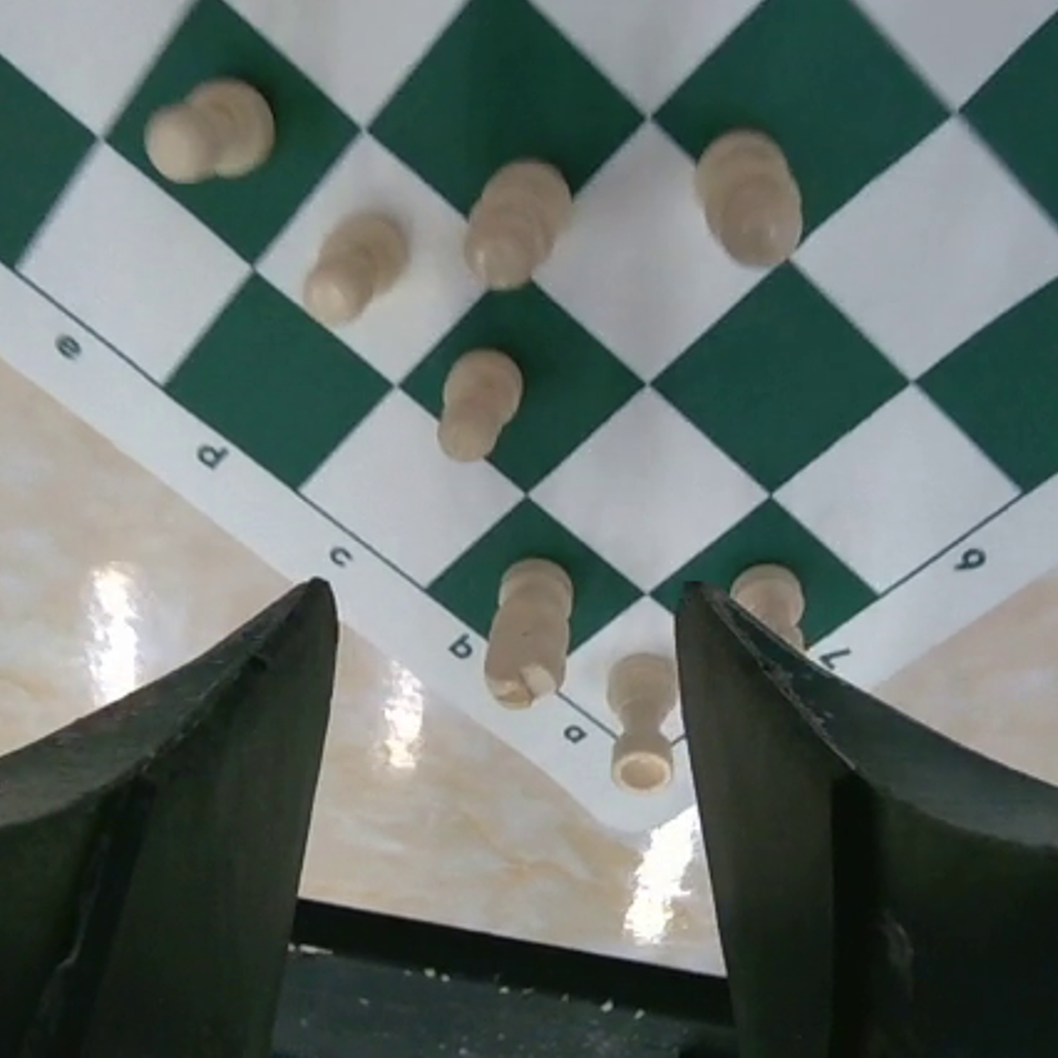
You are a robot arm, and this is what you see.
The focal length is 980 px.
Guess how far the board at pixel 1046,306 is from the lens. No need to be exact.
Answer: The board at pixel 1046,306 has a depth from the camera of 0.18 m.
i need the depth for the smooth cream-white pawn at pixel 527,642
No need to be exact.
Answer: In this image, the depth of the smooth cream-white pawn at pixel 527,642 is roughly 0.20 m.
